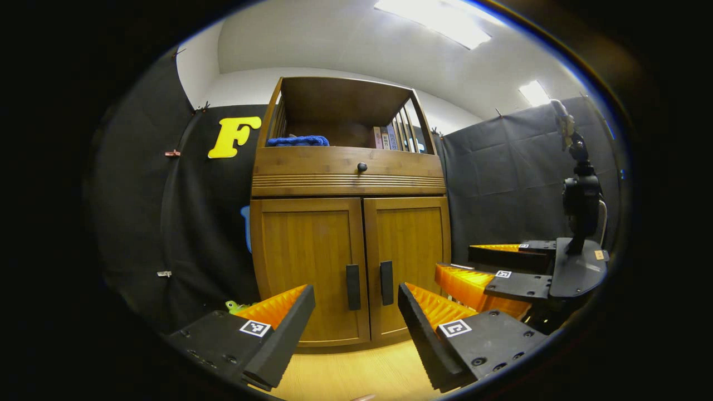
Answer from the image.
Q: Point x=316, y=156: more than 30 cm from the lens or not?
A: Yes.
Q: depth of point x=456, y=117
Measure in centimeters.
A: 191.8 cm.
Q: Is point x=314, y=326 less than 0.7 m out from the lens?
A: Yes.
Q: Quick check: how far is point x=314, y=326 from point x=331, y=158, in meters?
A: 0.554 m.
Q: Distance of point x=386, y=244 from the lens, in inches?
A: 18.3 in.
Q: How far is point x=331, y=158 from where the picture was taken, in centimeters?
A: 47.3 cm.
